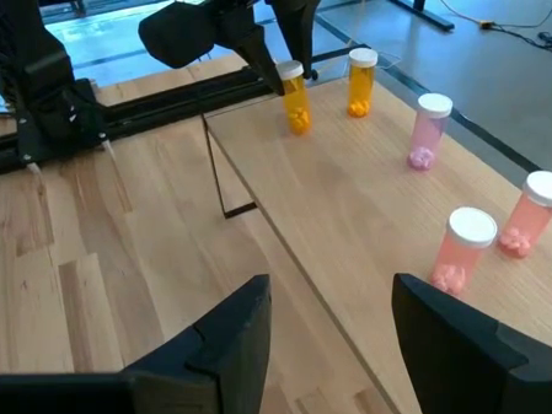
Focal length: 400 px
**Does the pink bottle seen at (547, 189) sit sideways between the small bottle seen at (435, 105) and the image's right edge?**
yes

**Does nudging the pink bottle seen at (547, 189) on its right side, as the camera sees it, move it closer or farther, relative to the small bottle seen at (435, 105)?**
closer

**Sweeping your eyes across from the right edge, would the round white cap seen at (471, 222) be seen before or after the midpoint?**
before

